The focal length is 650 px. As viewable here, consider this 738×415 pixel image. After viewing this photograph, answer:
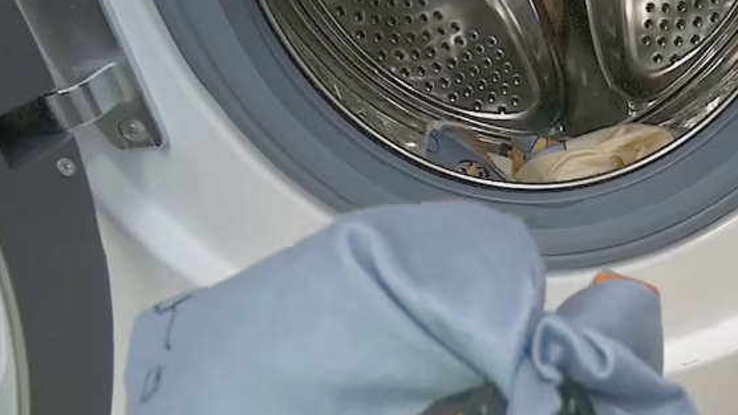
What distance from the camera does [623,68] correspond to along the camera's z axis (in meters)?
0.614

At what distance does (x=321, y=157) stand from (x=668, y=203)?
6.75 inches

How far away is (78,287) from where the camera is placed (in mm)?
298

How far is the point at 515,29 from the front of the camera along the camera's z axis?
0.622 m

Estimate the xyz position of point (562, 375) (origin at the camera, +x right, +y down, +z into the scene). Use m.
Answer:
(0.027, 0.024, 0.088)

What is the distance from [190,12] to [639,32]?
0.444 metres

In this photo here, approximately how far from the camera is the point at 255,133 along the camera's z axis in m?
0.331

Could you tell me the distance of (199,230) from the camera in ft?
1.192

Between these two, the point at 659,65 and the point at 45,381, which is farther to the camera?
the point at 659,65

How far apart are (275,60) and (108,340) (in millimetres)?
149

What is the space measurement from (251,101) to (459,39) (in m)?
0.363

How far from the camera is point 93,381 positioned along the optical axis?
304 mm

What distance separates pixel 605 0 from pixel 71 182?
479 millimetres

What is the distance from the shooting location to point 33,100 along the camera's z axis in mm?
287

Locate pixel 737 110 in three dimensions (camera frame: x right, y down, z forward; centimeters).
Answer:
(18.0, -5.1, 30.1)

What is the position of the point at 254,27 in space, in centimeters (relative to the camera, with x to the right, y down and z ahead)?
(-5.0, -8.2, 33.5)

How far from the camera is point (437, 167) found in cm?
40.9

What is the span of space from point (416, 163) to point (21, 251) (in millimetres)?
209

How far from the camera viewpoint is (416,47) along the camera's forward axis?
65.1cm

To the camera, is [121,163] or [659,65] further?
[659,65]
